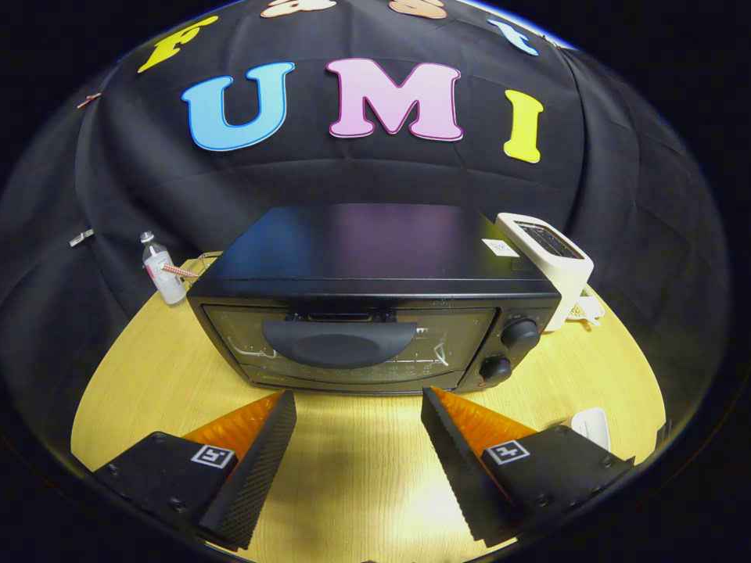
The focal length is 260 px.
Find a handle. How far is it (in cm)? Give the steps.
Location: (384, 338)
Endpoints: (269, 344), (407, 345)
Size in pixels = sqrt((407 - 269)^2 + (345 - 344)^2) = 138 px
True size: about 9.4 cm
Distance from the camera = focal length * true size / size in pixels = 260 * 9.4 / 138 = 17.7 cm
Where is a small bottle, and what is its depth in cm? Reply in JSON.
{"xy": [169, 284], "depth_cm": 41.3}
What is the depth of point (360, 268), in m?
0.189
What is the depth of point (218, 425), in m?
0.093
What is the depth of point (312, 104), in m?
0.494
